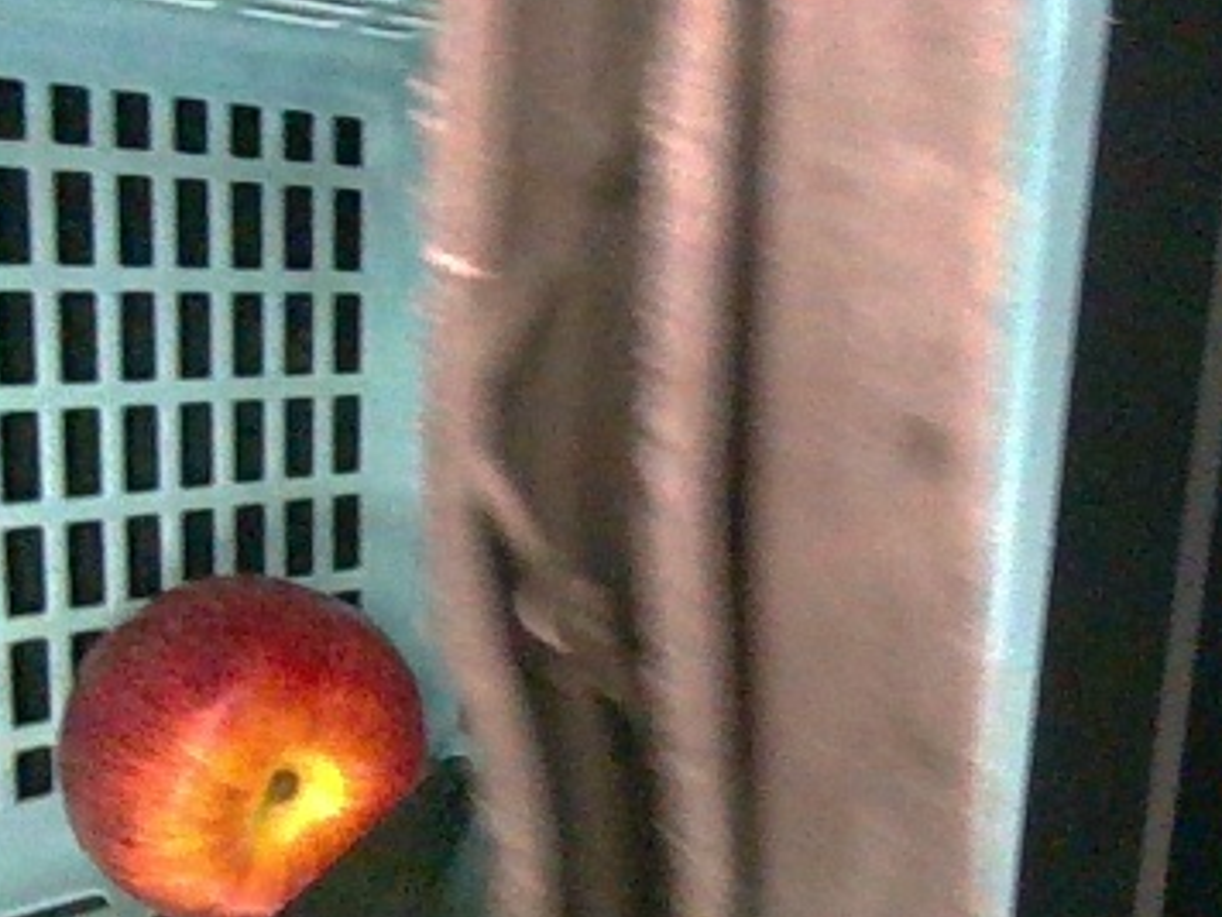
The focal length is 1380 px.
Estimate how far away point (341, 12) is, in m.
0.32
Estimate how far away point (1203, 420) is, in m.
0.60
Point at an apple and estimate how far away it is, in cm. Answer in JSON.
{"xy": [241, 726], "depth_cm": 29.9}
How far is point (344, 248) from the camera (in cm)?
35.6
